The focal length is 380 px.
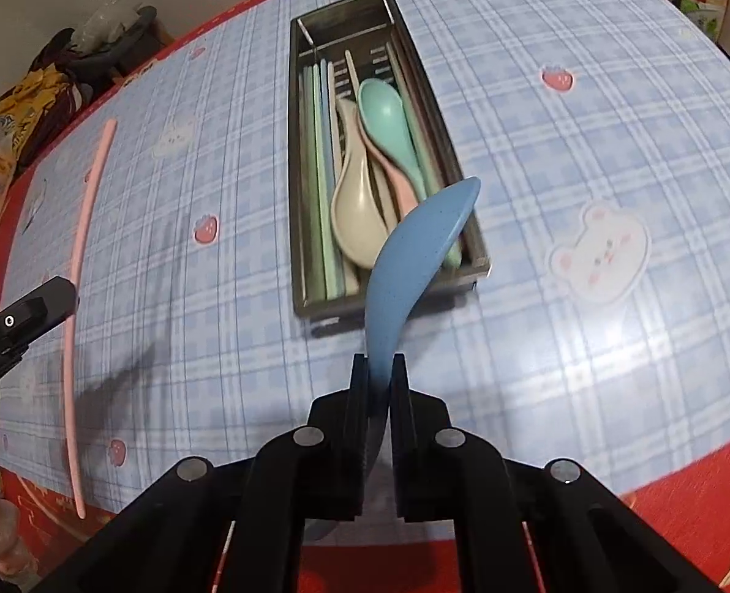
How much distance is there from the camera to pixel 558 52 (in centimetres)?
22.2

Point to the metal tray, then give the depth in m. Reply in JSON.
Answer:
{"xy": [334, 306], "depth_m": 0.179}

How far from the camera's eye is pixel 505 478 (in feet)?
0.22

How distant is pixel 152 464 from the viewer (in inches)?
9.37

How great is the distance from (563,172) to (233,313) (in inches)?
9.22

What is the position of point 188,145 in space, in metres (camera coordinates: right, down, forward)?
(-0.179, -0.148, 0.327)

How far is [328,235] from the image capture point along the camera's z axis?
21.2cm

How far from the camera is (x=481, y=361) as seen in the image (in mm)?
188

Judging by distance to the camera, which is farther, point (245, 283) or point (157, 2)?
point (157, 2)

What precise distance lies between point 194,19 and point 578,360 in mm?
1419

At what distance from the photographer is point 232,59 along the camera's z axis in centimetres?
35.6

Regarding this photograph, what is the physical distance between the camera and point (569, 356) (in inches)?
6.83

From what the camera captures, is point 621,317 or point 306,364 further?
point 306,364

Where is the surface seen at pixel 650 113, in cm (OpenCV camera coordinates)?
(20.3, -12.5, 18.5)

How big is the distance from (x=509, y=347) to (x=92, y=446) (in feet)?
1.18

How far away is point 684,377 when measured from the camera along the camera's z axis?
0.477 feet

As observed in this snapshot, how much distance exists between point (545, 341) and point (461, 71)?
0.682ft

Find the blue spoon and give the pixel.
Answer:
[418,239]
